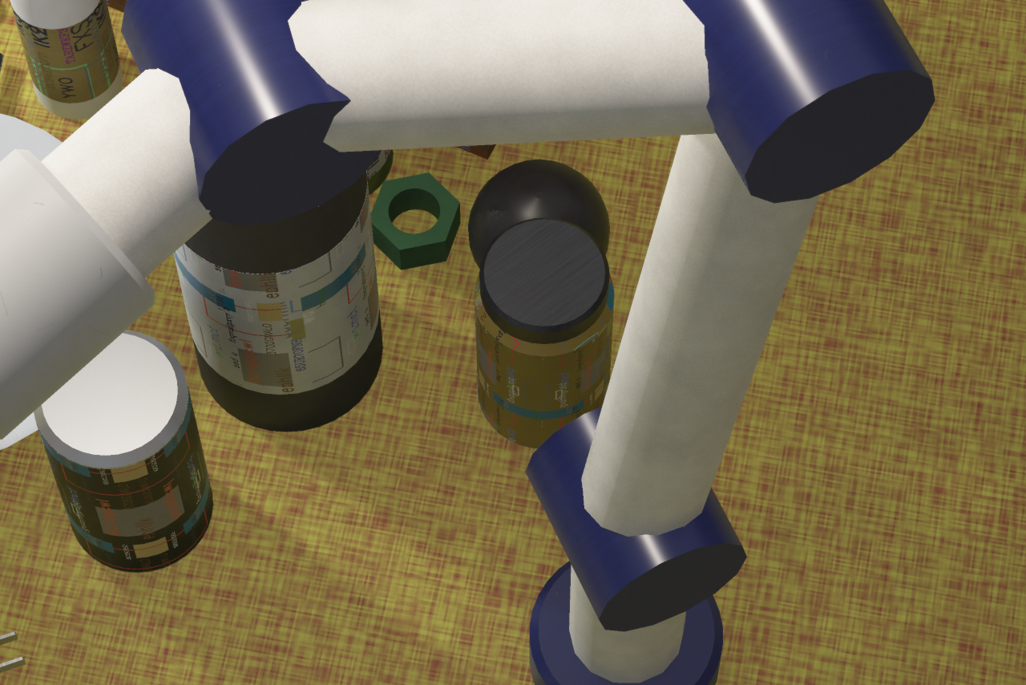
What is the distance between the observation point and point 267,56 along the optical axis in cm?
95.2

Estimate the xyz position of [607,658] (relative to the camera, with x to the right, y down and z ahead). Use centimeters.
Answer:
(4.1, 13.5, 129.2)

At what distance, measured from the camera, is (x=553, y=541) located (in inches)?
54.41

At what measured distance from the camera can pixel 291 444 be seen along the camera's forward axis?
1.405 meters

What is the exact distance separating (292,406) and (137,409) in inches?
4.75

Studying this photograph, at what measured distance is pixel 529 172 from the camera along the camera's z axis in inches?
55.04

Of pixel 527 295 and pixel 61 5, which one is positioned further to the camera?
pixel 61 5

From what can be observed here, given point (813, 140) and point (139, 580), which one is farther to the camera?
point (139, 580)

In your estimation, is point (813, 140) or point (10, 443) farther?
point (10, 443)

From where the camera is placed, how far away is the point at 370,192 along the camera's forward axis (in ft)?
4.803

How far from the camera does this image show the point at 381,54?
94.8 centimetres

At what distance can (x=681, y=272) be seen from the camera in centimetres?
101.7

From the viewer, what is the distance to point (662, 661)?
130.3 centimetres

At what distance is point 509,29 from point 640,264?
51.7cm

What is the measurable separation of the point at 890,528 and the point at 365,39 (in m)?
0.518

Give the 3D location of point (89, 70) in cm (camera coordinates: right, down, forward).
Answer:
(-20.4, -13.1, 145.2)

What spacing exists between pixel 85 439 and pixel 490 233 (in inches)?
8.98
